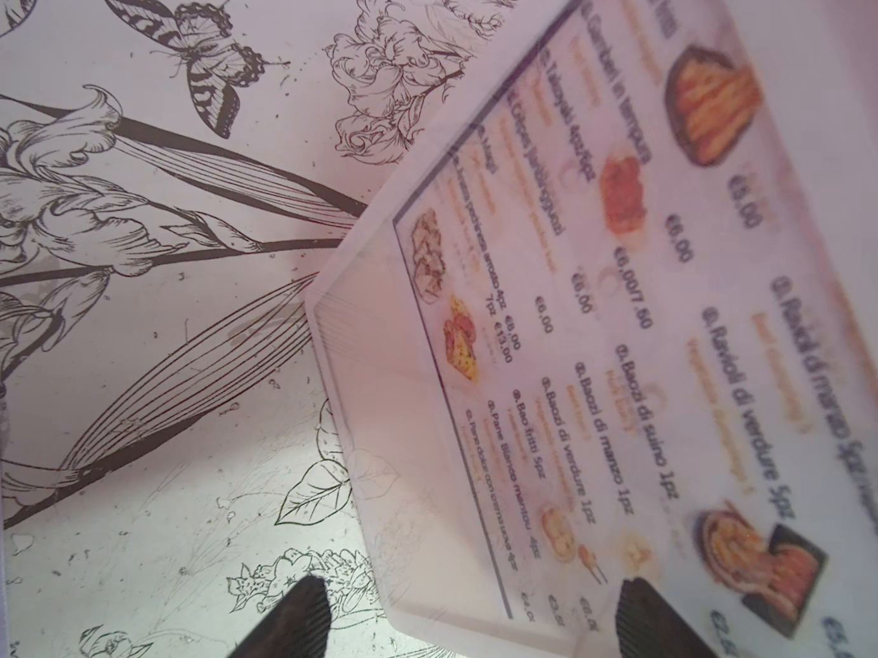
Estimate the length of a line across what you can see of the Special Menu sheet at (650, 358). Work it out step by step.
Physical span ≈ 13.1 cm
Edges: (546, 32), (746, 657)
Apparent span = sqrt((746 - 546)^2 + (657 - 32)^2) = 656 px
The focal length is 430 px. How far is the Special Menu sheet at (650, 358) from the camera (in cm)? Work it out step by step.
Distance = focal length * physical span / apparent span = 430 * 13.1 / 656 = 8.6 cm
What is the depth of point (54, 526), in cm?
17.7
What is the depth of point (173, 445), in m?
0.199
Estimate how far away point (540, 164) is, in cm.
10.4
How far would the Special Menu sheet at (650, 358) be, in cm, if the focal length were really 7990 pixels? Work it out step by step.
Distance = focal length * physical span / apparent span = 7990 * 13.1 / 656 = 159.6 cm
